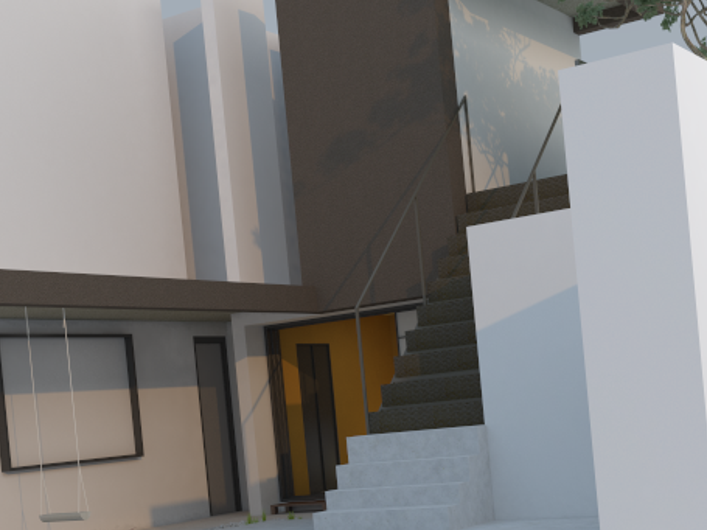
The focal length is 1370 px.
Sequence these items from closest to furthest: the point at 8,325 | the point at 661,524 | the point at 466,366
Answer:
the point at 661,524 → the point at 466,366 → the point at 8,325

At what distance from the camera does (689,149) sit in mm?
5788

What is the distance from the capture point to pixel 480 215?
12995mm

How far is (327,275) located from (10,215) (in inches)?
124

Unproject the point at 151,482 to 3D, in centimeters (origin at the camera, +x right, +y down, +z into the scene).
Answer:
(-213, 228, 1423)

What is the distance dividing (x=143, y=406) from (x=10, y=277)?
4358mm

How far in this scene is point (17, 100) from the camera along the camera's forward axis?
1342 cm

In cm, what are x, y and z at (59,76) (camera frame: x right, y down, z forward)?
(-296, -188, 1400)

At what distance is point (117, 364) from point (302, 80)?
11.2 ft

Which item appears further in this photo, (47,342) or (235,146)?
(235,146)

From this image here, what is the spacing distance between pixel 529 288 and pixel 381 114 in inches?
147

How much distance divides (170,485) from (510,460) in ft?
17.2

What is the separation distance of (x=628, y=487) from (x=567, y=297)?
14.9 ft

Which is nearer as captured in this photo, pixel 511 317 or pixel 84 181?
pixel 511 317

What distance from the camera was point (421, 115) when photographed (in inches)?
526

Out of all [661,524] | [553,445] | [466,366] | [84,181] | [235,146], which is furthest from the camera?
[235,146]

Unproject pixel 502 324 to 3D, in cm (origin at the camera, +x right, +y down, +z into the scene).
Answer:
(112, 45, 1047)

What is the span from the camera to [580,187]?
233 inches

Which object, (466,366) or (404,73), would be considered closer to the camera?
(466,366)

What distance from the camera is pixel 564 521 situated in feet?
32.1

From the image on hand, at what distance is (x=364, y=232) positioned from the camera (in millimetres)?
13613

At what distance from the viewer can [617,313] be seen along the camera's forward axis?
19.0 ft

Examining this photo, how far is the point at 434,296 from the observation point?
12.4 metres
